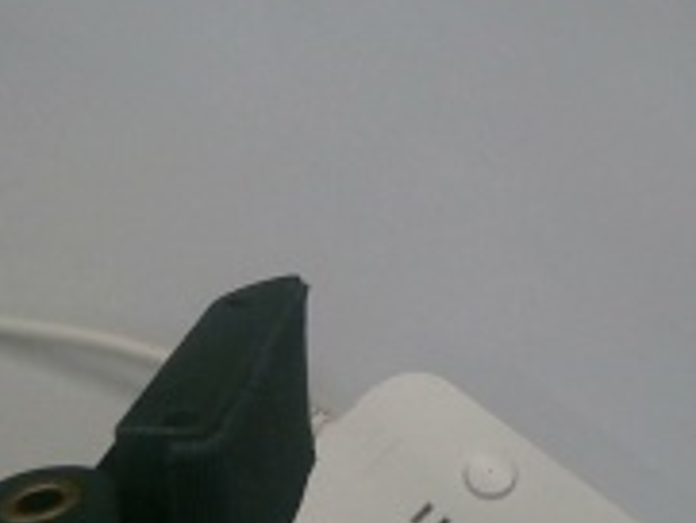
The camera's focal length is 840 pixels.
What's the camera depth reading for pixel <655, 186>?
360 millimeters
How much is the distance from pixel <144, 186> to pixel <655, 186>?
223 millimeters
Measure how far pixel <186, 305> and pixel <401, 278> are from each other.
83 millimeters
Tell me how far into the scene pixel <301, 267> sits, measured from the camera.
336 millimeters
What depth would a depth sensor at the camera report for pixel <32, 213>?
362 millimeters
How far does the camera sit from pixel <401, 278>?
330 millimeters
